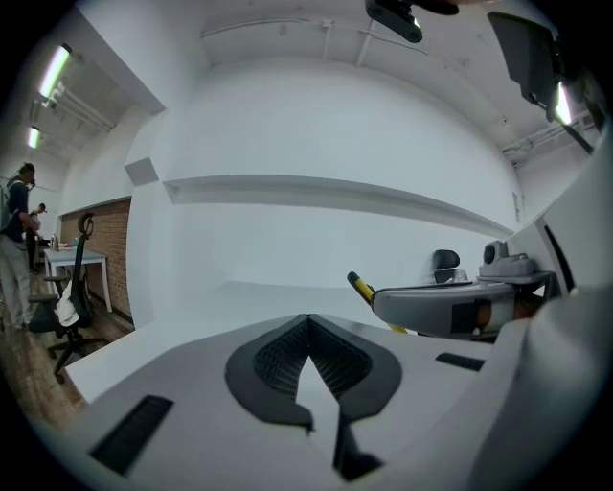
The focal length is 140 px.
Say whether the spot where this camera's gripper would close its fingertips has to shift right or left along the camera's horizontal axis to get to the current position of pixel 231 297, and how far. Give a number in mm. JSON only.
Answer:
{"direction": "left", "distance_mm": 418}

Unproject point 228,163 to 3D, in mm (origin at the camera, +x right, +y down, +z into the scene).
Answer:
(-538, -562, 850)

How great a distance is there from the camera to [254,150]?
0.856m

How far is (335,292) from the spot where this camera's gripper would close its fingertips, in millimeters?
865

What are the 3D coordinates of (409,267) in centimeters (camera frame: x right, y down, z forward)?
(85.9, 18.5, 105.3)

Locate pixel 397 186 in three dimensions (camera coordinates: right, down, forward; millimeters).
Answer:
(641, -414, 888)

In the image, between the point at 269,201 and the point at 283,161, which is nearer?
the point at 283,161

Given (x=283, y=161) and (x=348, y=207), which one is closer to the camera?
(x=283, y=161)

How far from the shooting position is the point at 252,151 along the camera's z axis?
33.71 inches

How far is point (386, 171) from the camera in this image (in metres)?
0.885

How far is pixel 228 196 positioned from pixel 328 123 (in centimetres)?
92.7

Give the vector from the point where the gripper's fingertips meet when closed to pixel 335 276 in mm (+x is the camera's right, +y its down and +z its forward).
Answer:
(205, 179, 919)

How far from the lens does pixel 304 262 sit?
40.19 inches

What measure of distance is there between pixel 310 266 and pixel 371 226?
1.781 feet

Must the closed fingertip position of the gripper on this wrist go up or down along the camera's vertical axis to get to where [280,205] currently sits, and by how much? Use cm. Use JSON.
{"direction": "up", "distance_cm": 33.7}

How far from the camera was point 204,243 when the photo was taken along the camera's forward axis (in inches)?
39.19

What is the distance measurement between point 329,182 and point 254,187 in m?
0.549

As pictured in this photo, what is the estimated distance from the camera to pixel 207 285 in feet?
3.264

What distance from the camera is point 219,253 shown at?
1.000 m

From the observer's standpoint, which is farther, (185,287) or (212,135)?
(185,287)

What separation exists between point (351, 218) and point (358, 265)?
35.4 cm

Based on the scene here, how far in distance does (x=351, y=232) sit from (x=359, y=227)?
7.8 cm

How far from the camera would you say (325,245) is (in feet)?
3.366

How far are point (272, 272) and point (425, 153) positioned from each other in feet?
5.237

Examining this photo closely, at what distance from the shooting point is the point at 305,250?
40.20 inches
